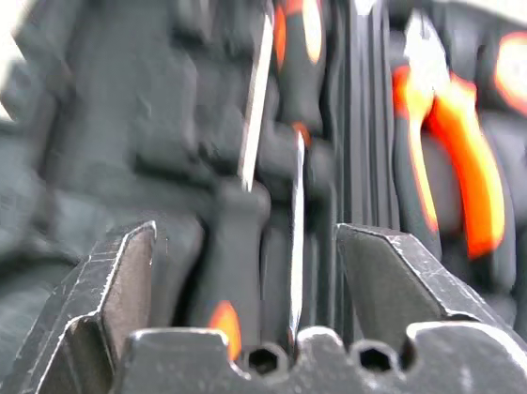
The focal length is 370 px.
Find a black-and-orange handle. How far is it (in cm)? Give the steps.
Pixel: (300, 19)
Endpoints: (278, 71), (324, 71)
Size in pixels = 324 - 278 = 46 px
Real size ≈ 2.1 cm
Distance = focal length * real size / size in pixels = 370 * 2.1 / 46 = 16.9 cm
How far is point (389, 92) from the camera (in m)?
0.17
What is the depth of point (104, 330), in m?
0.06
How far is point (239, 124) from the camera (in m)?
0.15
